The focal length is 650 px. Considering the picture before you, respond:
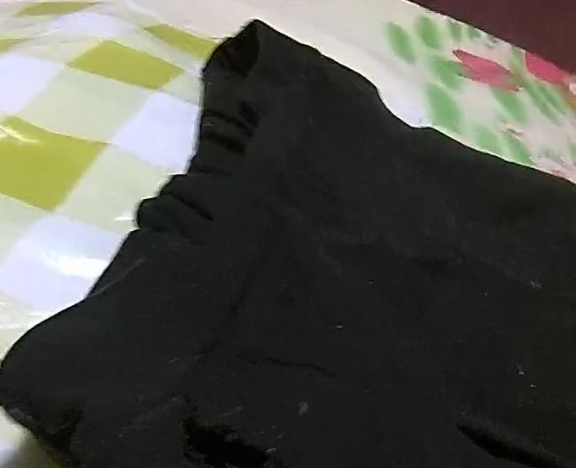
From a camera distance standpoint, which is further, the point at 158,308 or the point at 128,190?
the point at 128,190

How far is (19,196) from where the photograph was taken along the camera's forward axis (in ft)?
0.814

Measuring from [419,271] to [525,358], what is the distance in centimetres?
5.6

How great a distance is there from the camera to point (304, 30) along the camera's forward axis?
637mm

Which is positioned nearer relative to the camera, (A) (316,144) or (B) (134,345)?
(B) (134,345)

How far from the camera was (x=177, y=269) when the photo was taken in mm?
197

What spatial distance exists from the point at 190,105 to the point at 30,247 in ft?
0.476

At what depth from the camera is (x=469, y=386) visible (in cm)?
21.5

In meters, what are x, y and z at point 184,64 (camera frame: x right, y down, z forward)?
(-0.061, -0.107, 0.393)

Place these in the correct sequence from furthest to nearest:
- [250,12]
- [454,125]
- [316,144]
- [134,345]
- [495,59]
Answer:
[495,59] → [250,12] → [454,125] → [316,144] → [134,345]

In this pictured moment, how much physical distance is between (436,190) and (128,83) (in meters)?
0.174

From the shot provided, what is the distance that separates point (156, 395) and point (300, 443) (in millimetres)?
41

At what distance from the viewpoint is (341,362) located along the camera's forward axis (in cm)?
19.6

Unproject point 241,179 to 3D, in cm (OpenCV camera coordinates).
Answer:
(-1.8, -2.2, 25.8)

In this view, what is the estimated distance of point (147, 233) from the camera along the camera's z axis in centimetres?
22.0

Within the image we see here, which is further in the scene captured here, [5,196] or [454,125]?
[454,125]

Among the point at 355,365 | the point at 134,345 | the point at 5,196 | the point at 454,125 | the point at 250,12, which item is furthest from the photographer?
the point at 250,12

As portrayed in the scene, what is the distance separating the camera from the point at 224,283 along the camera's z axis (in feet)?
0.661

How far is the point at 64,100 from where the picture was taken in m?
0.314

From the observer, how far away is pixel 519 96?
0.723 meters

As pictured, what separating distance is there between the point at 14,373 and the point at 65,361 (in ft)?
0.045

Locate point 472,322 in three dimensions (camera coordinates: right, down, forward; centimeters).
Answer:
(7.6, 3.3, 25.2)

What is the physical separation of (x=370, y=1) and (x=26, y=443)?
91.6 centimetres
